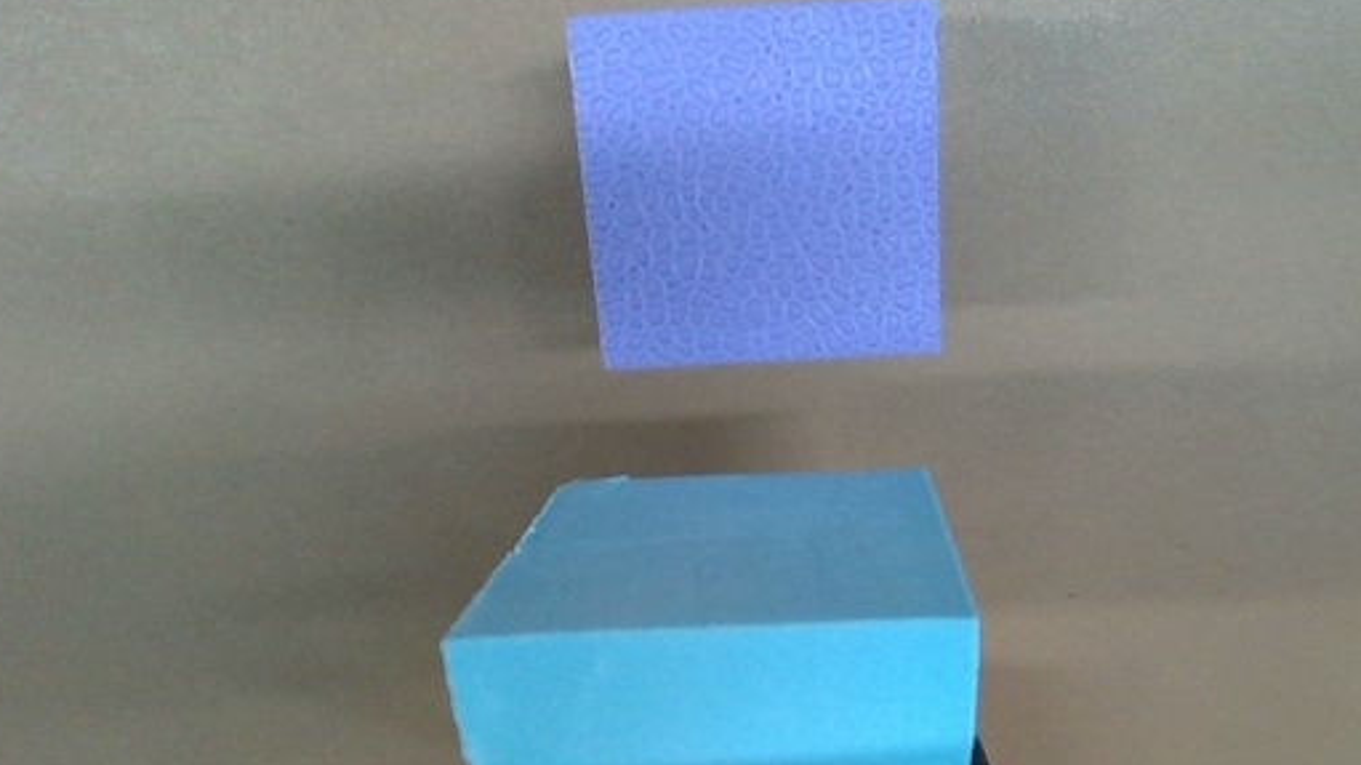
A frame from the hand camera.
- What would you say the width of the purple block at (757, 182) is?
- 6.0 cm
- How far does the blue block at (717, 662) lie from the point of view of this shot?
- 12.0 cm
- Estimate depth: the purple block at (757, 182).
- 17.1 cm
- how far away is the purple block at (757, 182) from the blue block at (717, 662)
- 8.4 cm
